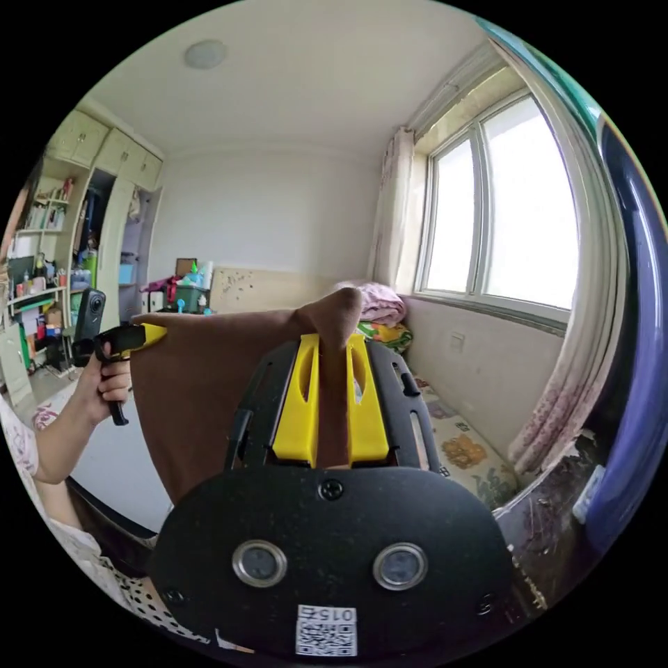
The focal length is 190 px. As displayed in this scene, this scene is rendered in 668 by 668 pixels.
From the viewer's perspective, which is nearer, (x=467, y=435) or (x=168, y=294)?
(x=467, y=435)

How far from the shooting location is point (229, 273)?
7.476 ft

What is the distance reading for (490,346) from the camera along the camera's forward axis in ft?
2.332

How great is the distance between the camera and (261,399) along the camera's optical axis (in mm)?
76

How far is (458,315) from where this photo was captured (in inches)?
37.12

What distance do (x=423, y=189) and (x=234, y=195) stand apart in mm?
2332

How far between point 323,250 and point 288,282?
0.613 meters

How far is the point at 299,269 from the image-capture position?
2.405 meters

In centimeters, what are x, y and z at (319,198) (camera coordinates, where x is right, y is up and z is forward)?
(-20.2, 179.7, 214.6)

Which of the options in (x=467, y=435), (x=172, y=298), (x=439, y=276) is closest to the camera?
(x=467, y=435)

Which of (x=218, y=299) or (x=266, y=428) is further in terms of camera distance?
(x=218, y=299)

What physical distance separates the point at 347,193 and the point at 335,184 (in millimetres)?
215

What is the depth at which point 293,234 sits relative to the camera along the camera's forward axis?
7.425 ft

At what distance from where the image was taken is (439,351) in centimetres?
109.5

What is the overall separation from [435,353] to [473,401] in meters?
0.417

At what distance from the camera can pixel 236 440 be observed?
6.1 cm

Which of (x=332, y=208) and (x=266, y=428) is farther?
(x=332, y=208)

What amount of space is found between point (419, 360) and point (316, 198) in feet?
7.493

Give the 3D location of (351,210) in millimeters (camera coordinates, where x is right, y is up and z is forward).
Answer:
(219, 1655, 2219)

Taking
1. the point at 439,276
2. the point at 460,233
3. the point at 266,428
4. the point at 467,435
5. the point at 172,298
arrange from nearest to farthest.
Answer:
the point at 266,428 → the point at 467,435 → the point at 460,233 → the point at 439,276 → the point at 172,298

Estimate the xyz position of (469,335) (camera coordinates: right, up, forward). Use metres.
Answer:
(0.679, 0.020, 0.854)

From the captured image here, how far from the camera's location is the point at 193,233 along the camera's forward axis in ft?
6.793

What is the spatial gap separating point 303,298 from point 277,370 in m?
2.478
